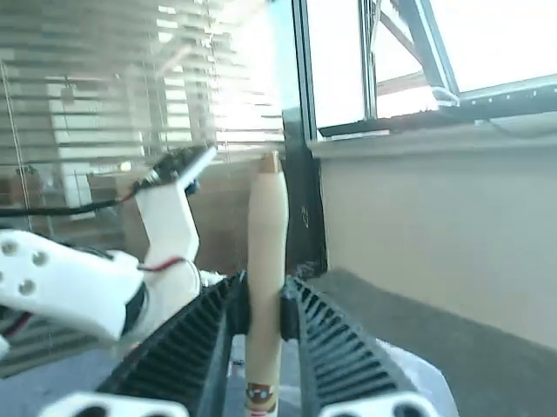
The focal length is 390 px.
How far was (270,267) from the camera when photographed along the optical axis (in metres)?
0.117

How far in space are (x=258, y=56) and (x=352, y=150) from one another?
0.277 m

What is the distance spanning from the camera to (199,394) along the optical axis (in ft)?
0.261

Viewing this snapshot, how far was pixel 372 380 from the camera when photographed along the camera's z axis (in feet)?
0.276

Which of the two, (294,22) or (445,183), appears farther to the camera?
(294,22)

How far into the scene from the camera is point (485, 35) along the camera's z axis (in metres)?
0.631

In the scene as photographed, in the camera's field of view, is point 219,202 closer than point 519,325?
No

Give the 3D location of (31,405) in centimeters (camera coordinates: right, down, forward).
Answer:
(-33.8, 25.8, 51.1)

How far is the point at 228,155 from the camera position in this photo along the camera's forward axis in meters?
0.792

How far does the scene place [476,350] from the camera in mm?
519

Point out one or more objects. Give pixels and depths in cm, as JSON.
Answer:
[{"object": "beige pencil", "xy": [264, 261], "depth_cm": 11.7}]

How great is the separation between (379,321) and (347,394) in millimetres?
581

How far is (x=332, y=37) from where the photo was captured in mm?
789

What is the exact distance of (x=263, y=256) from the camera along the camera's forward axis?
116 mm

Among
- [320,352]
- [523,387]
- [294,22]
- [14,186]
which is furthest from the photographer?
[294,22]

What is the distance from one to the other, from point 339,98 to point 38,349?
28.53 inches

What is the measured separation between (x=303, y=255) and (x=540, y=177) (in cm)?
52.0

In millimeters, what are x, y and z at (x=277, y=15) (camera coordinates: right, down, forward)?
(-26, -392, 795)
